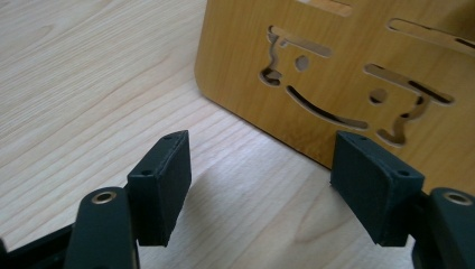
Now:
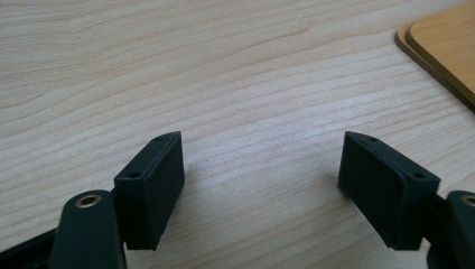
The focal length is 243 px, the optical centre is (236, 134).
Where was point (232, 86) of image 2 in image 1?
[98, 139]
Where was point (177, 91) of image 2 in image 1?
[39, 162]
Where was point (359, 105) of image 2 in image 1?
[224, 119]
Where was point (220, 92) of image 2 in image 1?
[85, 149]
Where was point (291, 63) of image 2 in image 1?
[156, 96]
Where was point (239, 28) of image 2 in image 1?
[101, 75]
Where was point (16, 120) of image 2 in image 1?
out of view
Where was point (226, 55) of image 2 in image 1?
[90, 107]
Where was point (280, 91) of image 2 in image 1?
[147, 129]
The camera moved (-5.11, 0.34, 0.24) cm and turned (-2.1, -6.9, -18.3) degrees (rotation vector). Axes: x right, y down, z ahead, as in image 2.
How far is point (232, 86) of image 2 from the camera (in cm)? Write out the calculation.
Match in image 1: (98, 139)
Lens distortion: small
Without the rotation = (98, 139) rotated by (2.1, 6.9, 18.3) degrees = (140, 93)
Shift in x = 140 - 232 = -92 px
Pixels from centre = 140 - 236 = -96 px
Depth = (focal length * move right - pixels from centre * move ahead) / shift = (243 * (-5.11) - (-96) * 0.24) / (-92) = (-1241.73 - (-23.04)) / (-92) = -1218.69 / (-92) = 13.2 cm
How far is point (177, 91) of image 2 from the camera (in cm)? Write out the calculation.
Match in image 1: (39, 162)
Lens distortion: small
Without the rotation = (39, 162) rotated by (2.1, 6.9, 18.3) degrees = (85, 98)
Shift in x = 85 - 177 = -92 px
Pixels from centre = 85 - 236 = -151 px
Depth = (focal length * move right - pixels from centre * move ahead) / shift = (243 * (-5.11) - (-151) * 0.24) / (-92) = (-1241.73 - (-36.24)) / (-92) = -1205.49 / (-92) = 13.1 cm
